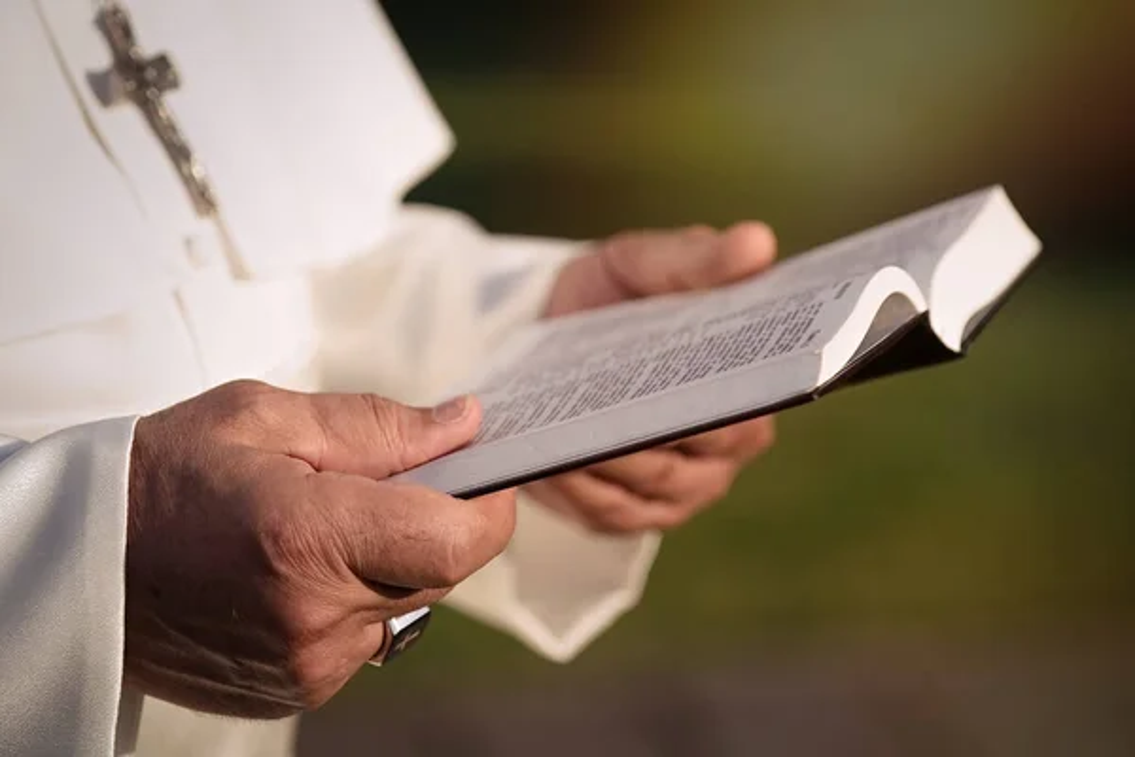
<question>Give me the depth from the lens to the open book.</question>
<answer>23.4 inches.</answer>
